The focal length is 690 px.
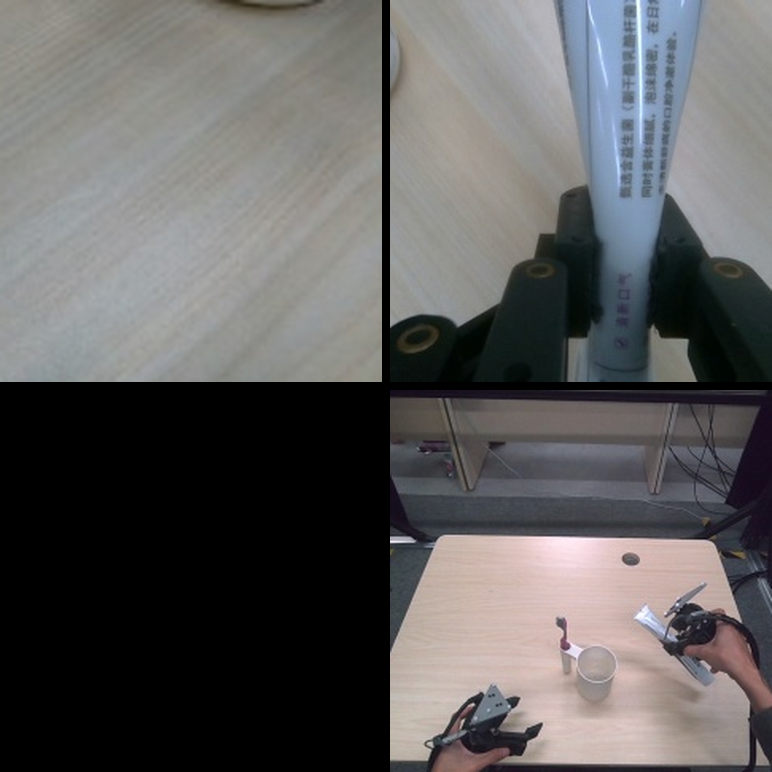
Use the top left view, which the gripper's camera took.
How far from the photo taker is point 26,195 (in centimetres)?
14.8

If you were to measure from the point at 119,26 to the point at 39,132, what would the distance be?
43mm

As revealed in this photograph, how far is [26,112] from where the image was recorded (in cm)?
16.2

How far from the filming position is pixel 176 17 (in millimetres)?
192

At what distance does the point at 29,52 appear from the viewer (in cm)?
17.4

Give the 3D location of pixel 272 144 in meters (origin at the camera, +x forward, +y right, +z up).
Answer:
(0.169, 0.019, 0.011)

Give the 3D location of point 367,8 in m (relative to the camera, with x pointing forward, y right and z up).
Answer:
(0.208, 0.051, 0.053)

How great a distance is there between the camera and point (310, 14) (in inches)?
7.93

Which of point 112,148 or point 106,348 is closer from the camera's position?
point 106,348

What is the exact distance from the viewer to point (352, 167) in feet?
0.556

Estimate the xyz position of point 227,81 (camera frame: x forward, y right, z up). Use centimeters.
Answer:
(18.0, 0.9, 2.8)

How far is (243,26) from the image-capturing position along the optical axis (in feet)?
0.636

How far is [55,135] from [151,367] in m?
0.060

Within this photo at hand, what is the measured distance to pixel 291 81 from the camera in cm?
18.4

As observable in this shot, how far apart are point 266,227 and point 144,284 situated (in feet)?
0.103

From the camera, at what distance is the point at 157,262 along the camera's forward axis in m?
0.143

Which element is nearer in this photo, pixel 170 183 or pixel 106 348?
pixel 106 348

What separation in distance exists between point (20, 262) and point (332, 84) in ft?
0.315

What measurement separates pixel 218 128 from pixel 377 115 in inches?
1.69

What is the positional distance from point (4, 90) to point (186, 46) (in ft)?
0.164
